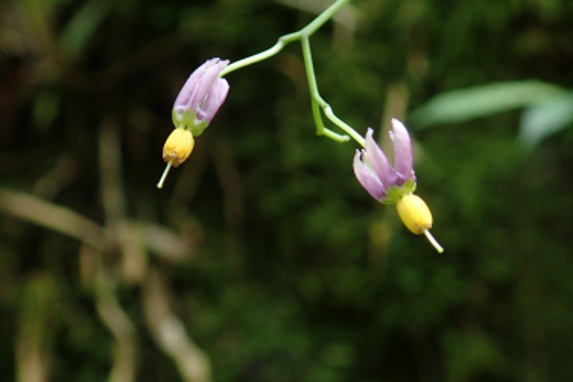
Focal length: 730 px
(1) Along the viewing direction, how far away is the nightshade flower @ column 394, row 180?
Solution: 7.4 cm
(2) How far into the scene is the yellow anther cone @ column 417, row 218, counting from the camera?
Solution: 7.3 cm
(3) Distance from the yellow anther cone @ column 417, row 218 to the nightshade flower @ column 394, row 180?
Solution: 0.4 cm
